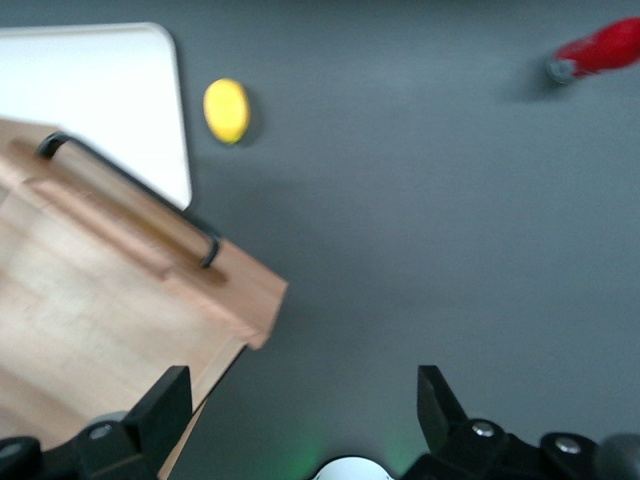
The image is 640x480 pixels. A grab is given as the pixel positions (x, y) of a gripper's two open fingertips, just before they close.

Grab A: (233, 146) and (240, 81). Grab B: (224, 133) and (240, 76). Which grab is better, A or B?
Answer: A

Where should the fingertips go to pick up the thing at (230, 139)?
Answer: [[202, 107], [259, 119]]

